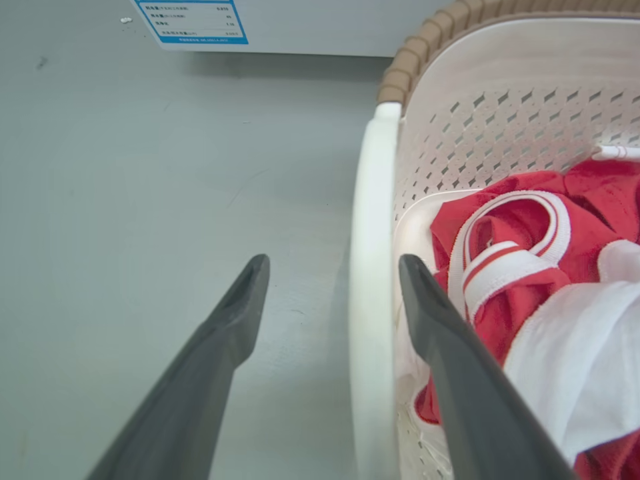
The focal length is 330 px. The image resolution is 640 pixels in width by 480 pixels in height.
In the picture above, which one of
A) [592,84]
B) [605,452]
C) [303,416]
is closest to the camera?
[605,452]

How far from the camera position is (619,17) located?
126 mm

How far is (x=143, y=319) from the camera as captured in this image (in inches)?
9.56

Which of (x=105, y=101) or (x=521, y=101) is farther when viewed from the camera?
(x=105, y=101)

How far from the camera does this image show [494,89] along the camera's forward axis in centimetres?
16.0

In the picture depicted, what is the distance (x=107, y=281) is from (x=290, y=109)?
203mm

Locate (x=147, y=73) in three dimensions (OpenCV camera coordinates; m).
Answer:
(-0.156, -0.151, 0.297)

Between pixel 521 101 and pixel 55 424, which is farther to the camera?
pixel 55 424

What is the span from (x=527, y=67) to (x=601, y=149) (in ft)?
0.281

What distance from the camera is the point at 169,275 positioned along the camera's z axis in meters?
0.251

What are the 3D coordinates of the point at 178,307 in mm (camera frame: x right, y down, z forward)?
(-107, 51, 244)

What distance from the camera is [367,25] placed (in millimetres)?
226

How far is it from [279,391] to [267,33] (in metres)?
0.260

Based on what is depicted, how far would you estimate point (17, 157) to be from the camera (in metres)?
0.282

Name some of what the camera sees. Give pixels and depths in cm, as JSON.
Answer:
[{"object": "blue-bordered white label", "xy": [192, 23], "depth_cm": 23.6}]

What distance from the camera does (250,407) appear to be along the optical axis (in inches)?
8.74

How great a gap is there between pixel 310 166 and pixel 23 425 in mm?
294

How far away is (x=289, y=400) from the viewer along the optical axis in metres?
0.221
